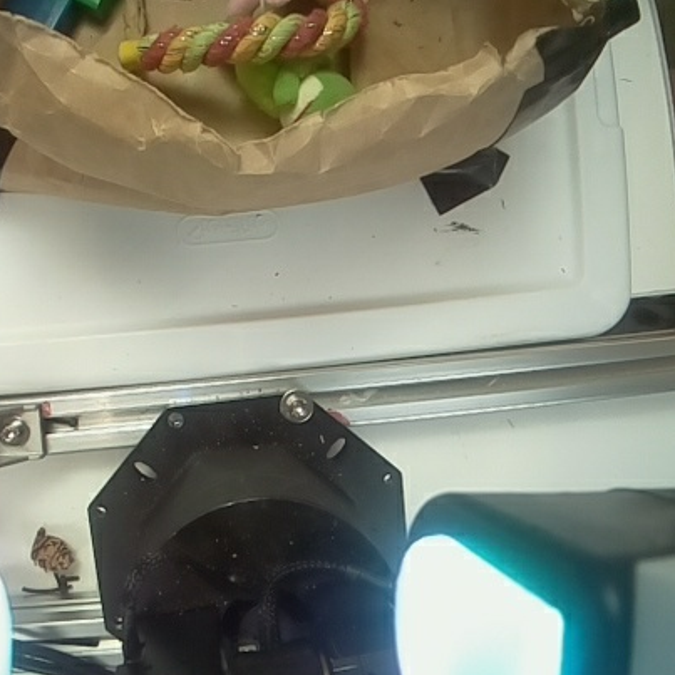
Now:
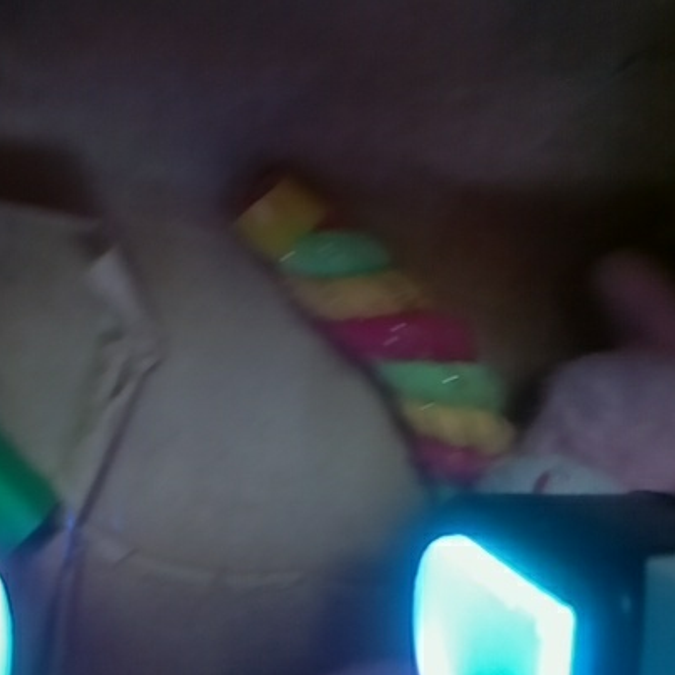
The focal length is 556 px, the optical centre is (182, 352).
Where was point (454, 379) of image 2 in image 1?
out of view
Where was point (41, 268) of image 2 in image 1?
out of view
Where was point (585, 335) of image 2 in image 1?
out of view
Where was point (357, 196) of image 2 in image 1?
out of view
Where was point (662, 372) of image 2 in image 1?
out of view
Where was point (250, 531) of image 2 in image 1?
out of view
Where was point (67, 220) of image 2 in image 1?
out of view
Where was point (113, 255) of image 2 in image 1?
out of view
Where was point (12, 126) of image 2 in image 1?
out of view
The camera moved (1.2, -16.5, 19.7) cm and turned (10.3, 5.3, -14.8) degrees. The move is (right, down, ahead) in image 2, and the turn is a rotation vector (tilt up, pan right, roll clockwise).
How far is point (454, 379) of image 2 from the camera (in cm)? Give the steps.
In image 1: out of view, so can't triangulate
Depth by eye ≈ 9.7 cm
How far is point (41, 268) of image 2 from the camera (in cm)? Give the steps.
In image 1: out of view, so can't triangulate
Depth by eye ≈ 9.5 cm
